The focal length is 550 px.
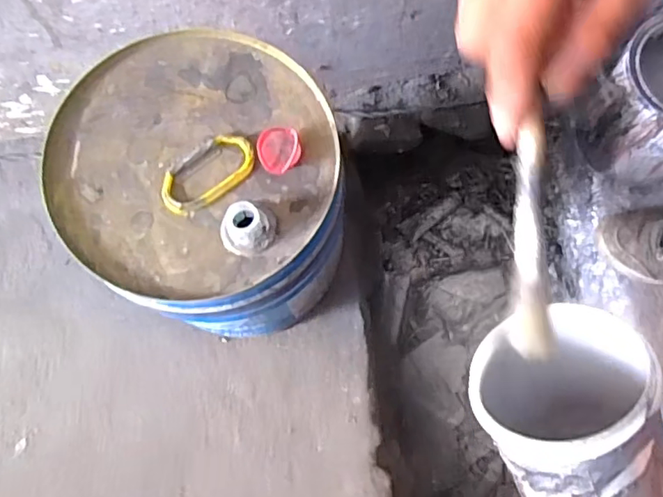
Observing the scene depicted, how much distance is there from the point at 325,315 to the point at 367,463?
215 millimetres

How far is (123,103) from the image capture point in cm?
51.7

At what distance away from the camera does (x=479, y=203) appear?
1090 mm

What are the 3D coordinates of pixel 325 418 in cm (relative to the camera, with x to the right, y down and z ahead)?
(-0.7, 24.3, 79.1)

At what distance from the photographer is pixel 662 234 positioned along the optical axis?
0.75 metres

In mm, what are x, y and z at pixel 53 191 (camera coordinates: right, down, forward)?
(-244, -50, 497)

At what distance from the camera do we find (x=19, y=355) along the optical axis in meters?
0.83

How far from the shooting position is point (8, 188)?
0.90 metres

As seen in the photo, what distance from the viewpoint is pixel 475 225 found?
108.1cm

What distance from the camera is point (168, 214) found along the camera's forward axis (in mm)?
493

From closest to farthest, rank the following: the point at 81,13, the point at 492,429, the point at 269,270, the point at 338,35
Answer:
the point at 492,429 → the point at 269,270 → the point at 81,13 → the point at 338,35

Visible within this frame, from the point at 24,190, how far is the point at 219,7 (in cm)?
46.5

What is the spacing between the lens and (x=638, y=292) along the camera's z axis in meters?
0.78

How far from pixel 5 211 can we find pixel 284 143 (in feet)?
2.03

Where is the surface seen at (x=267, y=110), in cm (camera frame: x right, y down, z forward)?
(-6.0, -13.1, 51.9)

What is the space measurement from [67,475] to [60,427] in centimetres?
6.6

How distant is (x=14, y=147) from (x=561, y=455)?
36.64 inches

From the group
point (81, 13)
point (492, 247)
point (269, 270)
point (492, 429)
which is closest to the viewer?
point (492, 429)

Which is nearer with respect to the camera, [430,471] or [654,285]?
[654,285]

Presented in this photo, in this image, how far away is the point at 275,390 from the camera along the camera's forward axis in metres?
0.80

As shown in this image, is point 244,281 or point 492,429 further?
point 244,281

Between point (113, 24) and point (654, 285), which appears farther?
point (654, 285)

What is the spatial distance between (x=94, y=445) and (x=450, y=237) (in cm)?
70.9
